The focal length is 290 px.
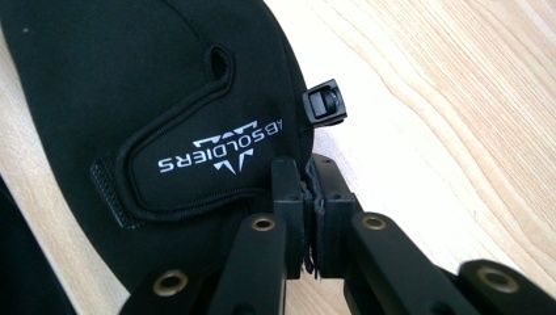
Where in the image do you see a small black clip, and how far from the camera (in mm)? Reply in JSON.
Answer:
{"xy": [324, 101], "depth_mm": 109}

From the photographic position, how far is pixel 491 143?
19.7 cm

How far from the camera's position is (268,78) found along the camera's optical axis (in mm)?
131

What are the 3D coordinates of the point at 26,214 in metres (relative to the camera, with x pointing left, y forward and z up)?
(0.135, 0.152, -0.031)

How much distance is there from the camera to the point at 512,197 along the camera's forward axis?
7.50 inches

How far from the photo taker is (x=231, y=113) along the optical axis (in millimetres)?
126

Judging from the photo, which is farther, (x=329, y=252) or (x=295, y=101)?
(x=295, y=101)

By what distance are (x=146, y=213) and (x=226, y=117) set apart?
5.1 cm

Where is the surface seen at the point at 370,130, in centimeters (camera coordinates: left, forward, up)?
(-6.1, 18.8, 1.8)

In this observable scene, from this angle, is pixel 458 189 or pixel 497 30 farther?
pixel 497 30

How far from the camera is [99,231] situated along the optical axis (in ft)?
0.43

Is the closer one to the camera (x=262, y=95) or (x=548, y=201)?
(x=262, y=95)

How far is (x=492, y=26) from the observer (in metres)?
0.22

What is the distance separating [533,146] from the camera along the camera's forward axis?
20.1 centimetres

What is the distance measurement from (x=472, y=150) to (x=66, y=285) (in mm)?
258

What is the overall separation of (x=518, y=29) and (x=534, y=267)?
177mm

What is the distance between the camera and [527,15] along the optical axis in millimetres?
227

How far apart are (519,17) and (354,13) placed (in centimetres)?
13.7
